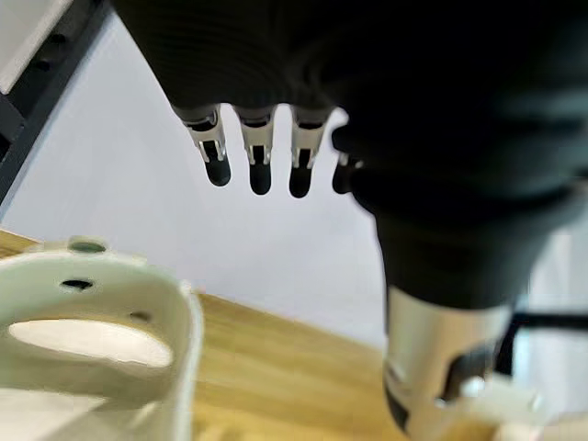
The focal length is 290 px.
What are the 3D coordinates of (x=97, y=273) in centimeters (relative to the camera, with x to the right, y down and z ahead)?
(-6.2, 1.1, 8.8)

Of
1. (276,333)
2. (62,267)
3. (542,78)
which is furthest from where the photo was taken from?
(276,333)

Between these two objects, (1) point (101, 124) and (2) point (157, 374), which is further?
(1) point (101, 124)

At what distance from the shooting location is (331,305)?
0.559ft

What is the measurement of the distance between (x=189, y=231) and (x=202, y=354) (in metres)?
0.07

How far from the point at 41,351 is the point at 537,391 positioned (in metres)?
0.26

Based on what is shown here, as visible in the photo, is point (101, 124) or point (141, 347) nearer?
point (141, 347)

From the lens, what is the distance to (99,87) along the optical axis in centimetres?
15.2

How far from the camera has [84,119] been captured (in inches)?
5.74

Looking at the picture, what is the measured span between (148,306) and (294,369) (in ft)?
0.22

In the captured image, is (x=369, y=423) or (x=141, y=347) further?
(x=369, y=423)

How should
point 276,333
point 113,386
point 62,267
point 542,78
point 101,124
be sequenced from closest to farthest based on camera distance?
1. point 542,78
2. point 113,386
3. point 62,267
4. point 276,333
5. point 101,124

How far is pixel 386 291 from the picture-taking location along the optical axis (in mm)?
65

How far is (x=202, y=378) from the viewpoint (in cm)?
10.0

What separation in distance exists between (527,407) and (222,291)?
17.5 centimetres

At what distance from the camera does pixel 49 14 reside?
0.15 metres

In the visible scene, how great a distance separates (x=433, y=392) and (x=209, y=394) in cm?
7.2

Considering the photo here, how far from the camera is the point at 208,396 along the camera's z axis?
3.91 inches

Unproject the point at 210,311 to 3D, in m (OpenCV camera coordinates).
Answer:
(-0.033, 0.027, 0.106)

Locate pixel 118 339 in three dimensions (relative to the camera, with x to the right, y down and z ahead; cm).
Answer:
(-4.4, 2.5, 7.1)

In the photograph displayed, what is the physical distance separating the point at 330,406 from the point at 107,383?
0.270 feet

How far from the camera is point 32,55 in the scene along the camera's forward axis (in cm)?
14.3

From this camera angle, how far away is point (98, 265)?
88 mm
